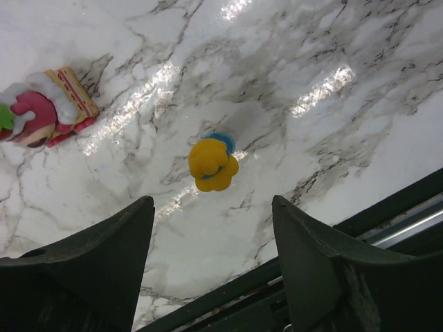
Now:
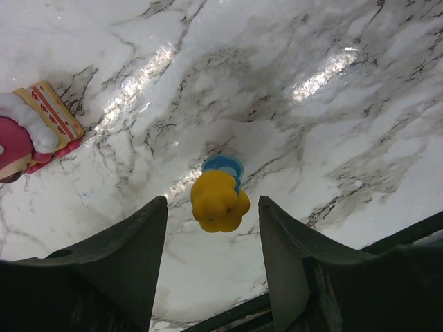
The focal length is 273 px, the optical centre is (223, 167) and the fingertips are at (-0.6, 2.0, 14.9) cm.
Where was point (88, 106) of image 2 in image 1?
[103, 88]
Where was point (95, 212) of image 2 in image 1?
[104, 187]
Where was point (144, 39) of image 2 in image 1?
[152, 31]
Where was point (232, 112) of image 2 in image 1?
[225, 94]
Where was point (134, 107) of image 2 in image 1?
[142, 90]
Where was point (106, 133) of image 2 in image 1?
[117, 112]
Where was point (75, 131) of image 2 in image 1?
[91, 110]
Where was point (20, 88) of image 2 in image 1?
[49, 70]
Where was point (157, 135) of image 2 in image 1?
[161, 114]
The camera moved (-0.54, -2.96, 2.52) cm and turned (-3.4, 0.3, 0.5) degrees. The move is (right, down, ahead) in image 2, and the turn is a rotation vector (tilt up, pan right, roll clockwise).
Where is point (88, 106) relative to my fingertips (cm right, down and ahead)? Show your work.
In image 1: (103, 88)
Lens distortion: small
Corrected for the turn = (103, 88) rotated by (3.4, -0.3, -0.5) degrees = (98, 71)
Disparity in y = 71 - 106 = -35 px
Pixels from centre = 71 - 167 = -96 px
Depth = (focal length * move down - pixels from centre * move ahead) / disparity = (273 * (-2.96) - (-96) * 2.52) / (-35) = (-808.08 - (-241.92)) / (-35) = -566.16 / (-35) = 16.2 cm
Right of the camera = (x - centre x) * depth / focal length = (88 - 223) * 16.2 / 273 = -8.0 cm
Down from the camera = (y - centre y) * depth / focal length = (106 - 167) * 16.2 / 273 = -3.6 cm
From the fingertips = (right, down, depth) - fingertips = (-8.0, -3.6, 16.2) - (-0.6, 2.0, 14.9) = (-7.4, -5.6, 1.3) cm
Between the fingers? no
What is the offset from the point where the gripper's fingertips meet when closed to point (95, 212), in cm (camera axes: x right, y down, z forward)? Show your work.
In image 1: (104, 187)
Lens distortion: small
Corrected for the turn = (104, 187) rotated by (3.4, -0.3, -0.5) degrees = (103, 172)
Disparity in y = 172 - 212 = -40 px
Pixels from centre = 172 - 167 = 5 px
Depth = (focal length * move down - pixels from centre * move ahead) / disparity = (273 * (-2.96) - 5 * 2.52) / (-40) = (-808.08 - 12.6) / (-40) = -820.68 / (-40) = 20.5 cm
Right of the camera = (x - centre x) * depth / focal length = (95 - 223) * 20.5 / 273 = -9.6 cm
Down from the camera = (y - centre y) * depth / focal length = (212 - 167) * 20.5 / 273 = 3.4 cm
From the fingertips = (right, down, depth) - fingertips = (-9.6, 3.4, 20.5) - (-0.6, 2.0, 14.9) = (-9.0, 1.4, 5.6) cm
Between the fingers? no
